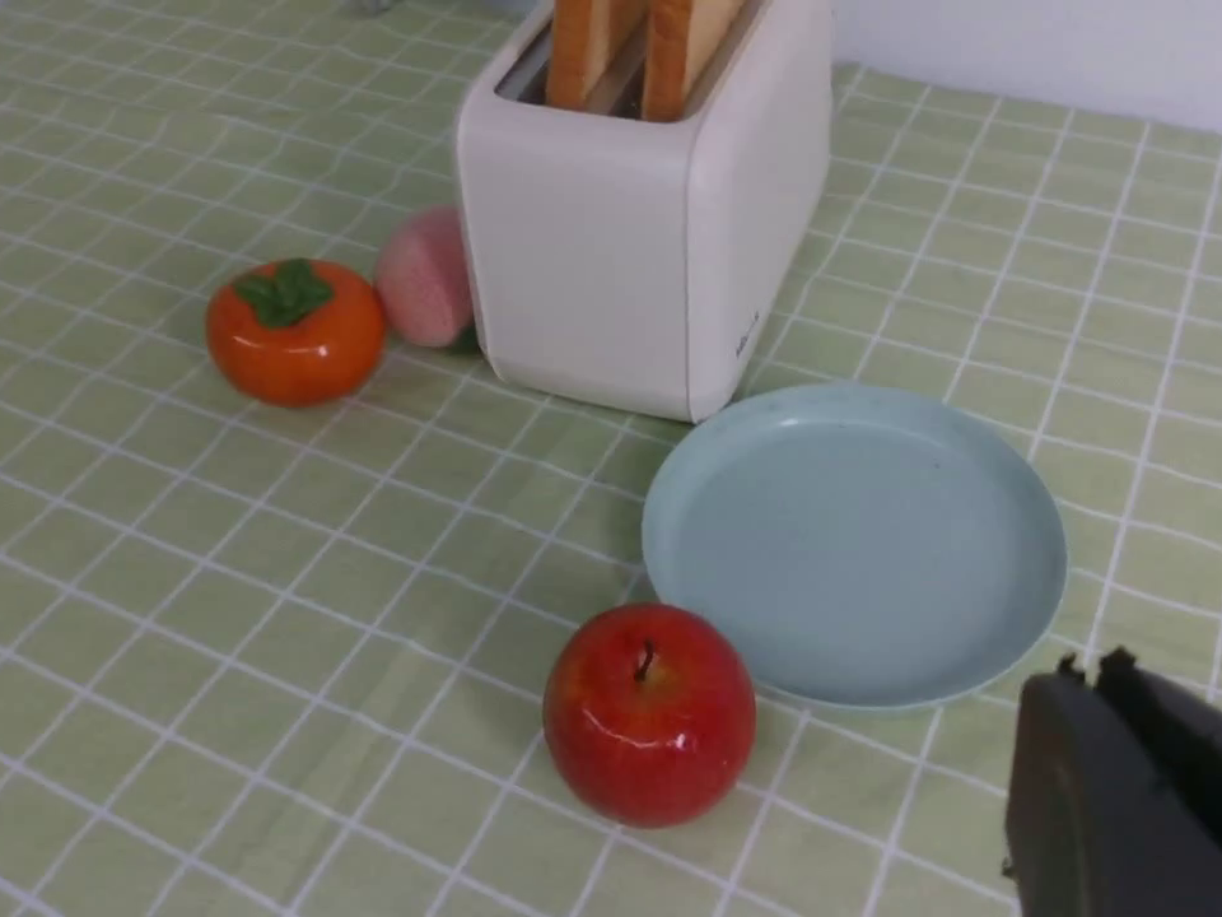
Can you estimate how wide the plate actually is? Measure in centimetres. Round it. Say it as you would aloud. nineteen centimetres
